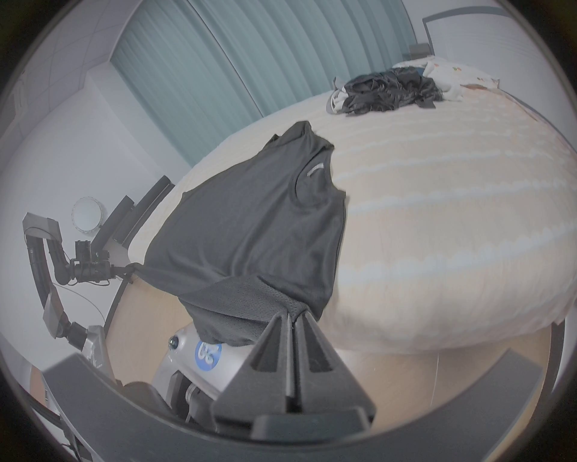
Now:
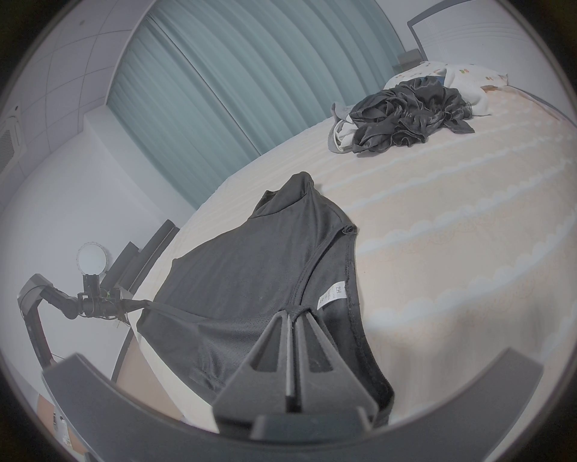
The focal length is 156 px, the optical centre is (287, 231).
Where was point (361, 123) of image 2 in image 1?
[352, 93]
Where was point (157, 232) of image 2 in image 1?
[152, 187]
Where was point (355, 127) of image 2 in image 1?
[347, 95]
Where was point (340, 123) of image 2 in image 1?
[336, 92]
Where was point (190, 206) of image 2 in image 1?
[186, 164]
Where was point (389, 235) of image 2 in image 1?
[352, 148]
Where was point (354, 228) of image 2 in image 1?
[333, 146]
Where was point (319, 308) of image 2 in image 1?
[308, 175]
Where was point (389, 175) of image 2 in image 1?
[362, 125]
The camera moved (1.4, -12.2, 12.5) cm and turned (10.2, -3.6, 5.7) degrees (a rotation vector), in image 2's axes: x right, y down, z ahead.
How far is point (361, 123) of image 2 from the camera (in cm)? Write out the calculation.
Same point in image 1: (352, 93)
Lens distortion: too large to triangulate
Depth ≈ 27.4 cm
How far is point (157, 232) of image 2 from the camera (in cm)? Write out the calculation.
Same point in image 1: (152, 187)
Lens distortion: too large to triangulate
Depth ≈ 183.4 cm
